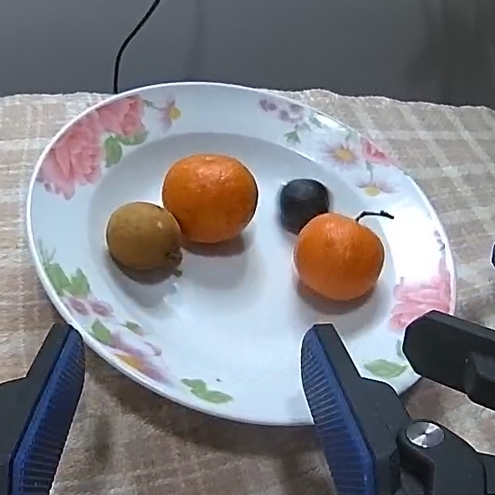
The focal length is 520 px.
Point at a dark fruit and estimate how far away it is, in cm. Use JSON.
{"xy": [304, 203], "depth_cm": 22.8}
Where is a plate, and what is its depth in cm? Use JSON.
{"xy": [69, 301], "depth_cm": 15.8}
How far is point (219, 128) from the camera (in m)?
0.260
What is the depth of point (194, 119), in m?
0.257
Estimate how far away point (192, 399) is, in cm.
14.1
